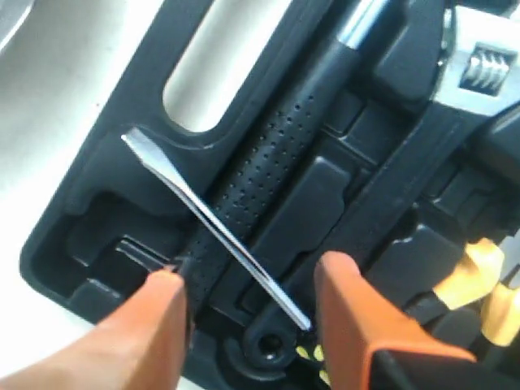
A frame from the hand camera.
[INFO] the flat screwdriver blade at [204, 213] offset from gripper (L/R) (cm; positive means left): +1.8
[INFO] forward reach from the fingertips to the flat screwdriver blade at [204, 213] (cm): 2.5
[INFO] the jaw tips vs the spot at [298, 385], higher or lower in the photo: higher
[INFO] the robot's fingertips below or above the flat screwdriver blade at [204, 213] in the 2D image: below
